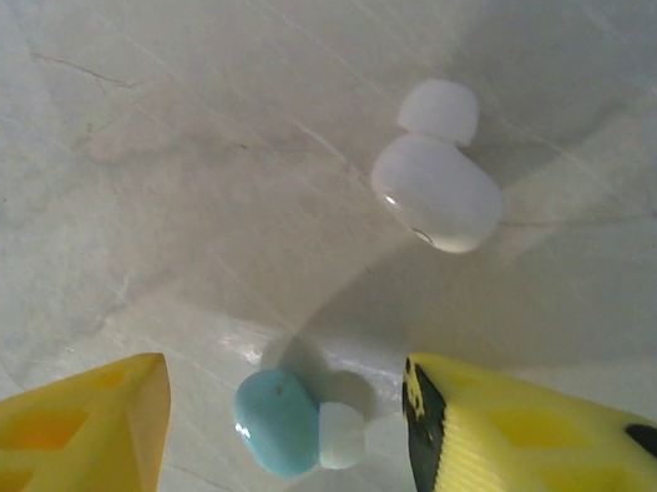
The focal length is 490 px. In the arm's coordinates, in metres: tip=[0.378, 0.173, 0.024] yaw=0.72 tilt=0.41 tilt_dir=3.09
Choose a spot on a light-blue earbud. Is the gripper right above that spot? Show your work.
Light-blue earbud: at (286, 424)
Spot straight below the gripper: (300, 351)
Gap right in the picture: about -0.001 m
Gap up in the picture: about -0.011 m
Picture right, in the arm's axes = (cos(yaw), sin(yaw)) = (cos(0.72), sin(0.72)) = (0.752, 0.659)
Picture up, in the arm's axes = (-sin(yaw), cos(yaw)) = (-0.659, 0.752)
Move = gap right * picture right + gap up * picture up = -0.001 * (0.752, 0.659) + (-0.011) * (-0.659, 0.752) = (0.006, -0.009) m
Target = tip + move = (0.378, 0.173) + (0.006, -0.009) = (0.384, 0.164) m
Distance to move = sqrt(0.006^2 + (-0.009)^2) = 0.011 m
Lined up (within 0.02 m)? 0.011 < 0.02, so yes
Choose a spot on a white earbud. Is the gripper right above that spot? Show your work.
White earbud: at (436, 188)
Spot straight below the gripper: (300, 351)
Gap right in the picture: about 0.025 m
Gap up in the picture: about 0.038 m
Picture right, in the arm's axes = (cos(yaw), sin(yaw)) = (cos(0.72), sin(0.72)) = (0.752, 0.659)
Picture up, in the arm's axes = (-sin(yaw), cos(yaw)) = (-0.659, 0.752)
Move = gap right * picture right + gap up * picture up = 0.025 * (0.752, 0.659) + 0.038 * (-0.659, 0.752) = (-0.006, 0.045) m
Target = tip + move = (0.378, 0.173) + (-0.006, 0.045) = (0.372, 0.218) m
Distance to move = sqrt((-0.006)^2 + 0.045^2) = 0.045 m
Lined up (within 0.02 m)? 0.045 >= 0.02, so no
